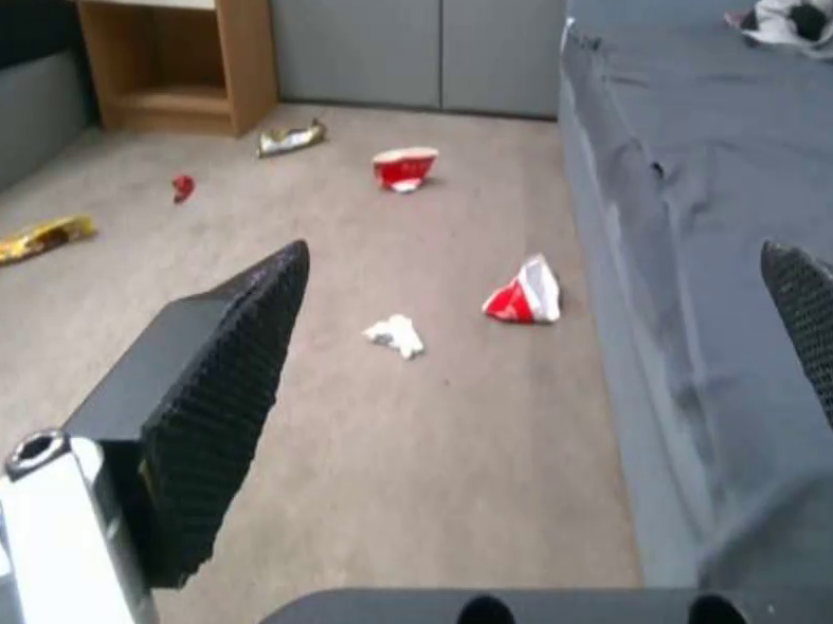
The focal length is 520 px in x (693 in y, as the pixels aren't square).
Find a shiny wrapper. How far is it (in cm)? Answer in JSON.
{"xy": [277, 142], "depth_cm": 142.7}
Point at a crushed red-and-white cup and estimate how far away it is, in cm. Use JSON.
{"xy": [528, 300], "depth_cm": 88.9}
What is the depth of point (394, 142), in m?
1.513
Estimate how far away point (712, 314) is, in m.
0.388
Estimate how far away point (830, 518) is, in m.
0.309
